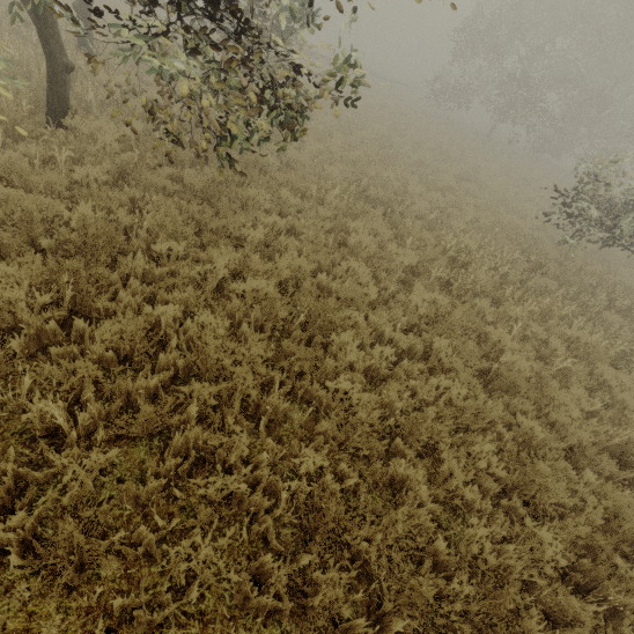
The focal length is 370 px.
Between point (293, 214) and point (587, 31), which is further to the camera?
point (587, 31)

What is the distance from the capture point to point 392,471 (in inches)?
165

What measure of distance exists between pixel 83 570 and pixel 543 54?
33645 millimetres

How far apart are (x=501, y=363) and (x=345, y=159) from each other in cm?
852

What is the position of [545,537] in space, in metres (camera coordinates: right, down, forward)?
(2.37, 2.30, 4.00)

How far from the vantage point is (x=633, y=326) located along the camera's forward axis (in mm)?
9570

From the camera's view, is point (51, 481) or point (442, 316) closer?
point (51, 481)

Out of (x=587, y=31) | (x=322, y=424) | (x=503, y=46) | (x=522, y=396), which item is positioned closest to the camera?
(x=322, y=424)

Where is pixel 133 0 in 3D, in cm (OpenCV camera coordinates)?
(-189, -326, 370)

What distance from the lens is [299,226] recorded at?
773cm

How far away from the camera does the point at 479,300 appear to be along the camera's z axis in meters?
8.19

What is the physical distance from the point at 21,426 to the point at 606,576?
6006 millimetres

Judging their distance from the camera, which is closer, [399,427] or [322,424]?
[322,424]

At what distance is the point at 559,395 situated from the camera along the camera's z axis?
19.3 feet

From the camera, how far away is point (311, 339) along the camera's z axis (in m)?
5.63

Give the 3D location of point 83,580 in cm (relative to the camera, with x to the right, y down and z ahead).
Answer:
(-176, 198, 271)

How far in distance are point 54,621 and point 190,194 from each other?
676 cm

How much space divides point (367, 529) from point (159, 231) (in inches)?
198

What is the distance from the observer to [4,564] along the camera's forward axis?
8.52ft

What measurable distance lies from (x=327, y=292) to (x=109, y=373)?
3745 millimetres

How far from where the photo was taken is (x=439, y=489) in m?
4.13

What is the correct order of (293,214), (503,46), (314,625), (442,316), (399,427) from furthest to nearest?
(503,46) > (293,214) > (442,316) > (399,427) > (314,625)

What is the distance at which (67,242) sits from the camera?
5.01 meters
